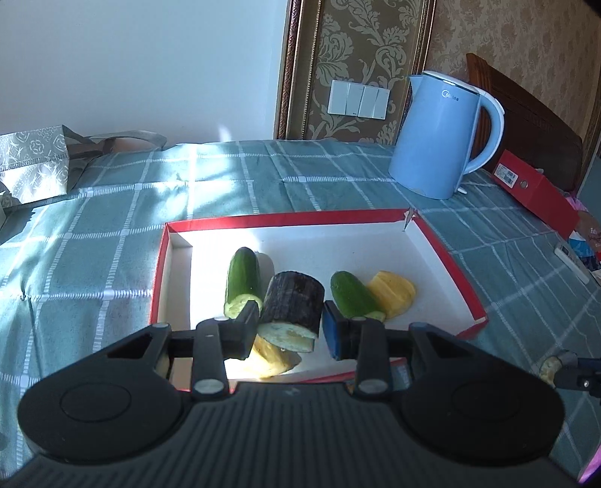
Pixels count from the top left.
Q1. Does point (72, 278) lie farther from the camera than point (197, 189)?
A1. no

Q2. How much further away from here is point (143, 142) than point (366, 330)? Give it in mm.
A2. 446 mm

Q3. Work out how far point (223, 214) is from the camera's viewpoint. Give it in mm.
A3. 367 mm

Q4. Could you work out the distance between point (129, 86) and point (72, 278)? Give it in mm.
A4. 498 mm

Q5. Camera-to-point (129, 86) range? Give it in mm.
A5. 505 mm

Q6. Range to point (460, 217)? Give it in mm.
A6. 445 mm

